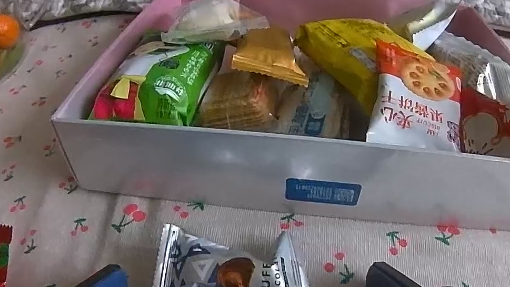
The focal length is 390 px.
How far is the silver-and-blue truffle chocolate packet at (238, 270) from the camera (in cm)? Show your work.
True size ≈ 5.6 cm
Opposite edges: (154, 273), (301, 269)
Size in the image = √((301 - 154)² + (273 - 269)²) = 147 px
Distance = focal length × true size / size in the image = 390 × 5.6 / 147 = 14.9 cm
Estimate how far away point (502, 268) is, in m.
0.15
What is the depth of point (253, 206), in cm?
17.7
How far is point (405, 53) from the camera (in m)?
0.18
